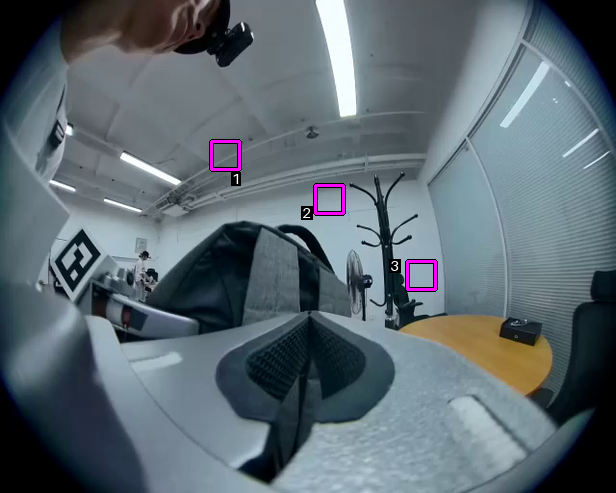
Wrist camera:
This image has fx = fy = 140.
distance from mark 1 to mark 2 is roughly 2.2 m
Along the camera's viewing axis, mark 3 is 1.7 m out.
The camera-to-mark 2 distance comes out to 2.3 m.
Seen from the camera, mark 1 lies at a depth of 2.3 m.
